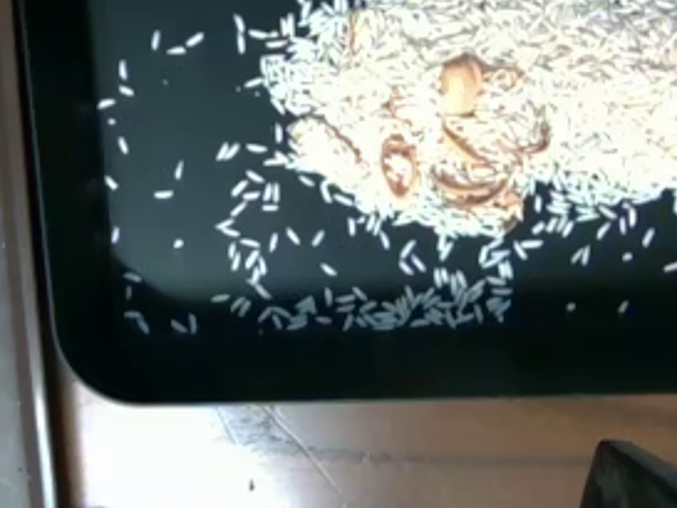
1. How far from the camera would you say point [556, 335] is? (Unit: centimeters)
28.1 cm or so.
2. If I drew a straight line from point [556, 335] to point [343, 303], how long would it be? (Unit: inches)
Roughly 2.7 in in a straight line.
